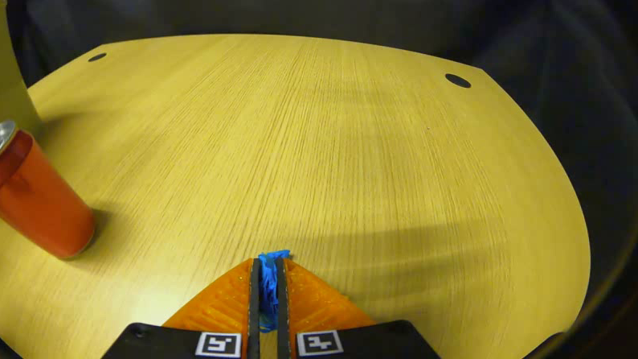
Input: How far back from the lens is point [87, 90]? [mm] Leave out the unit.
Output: 294
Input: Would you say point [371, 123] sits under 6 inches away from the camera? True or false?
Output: False
